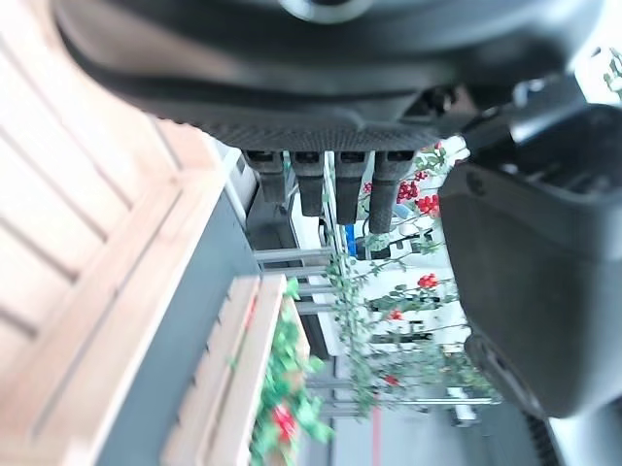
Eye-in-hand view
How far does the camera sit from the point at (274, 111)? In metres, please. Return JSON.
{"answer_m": 0.054}

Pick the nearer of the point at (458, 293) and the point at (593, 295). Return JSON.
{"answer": "point at (593, 295)"}

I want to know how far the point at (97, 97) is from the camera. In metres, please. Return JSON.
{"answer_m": 0.381}

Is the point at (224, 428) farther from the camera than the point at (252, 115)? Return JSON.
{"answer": true}

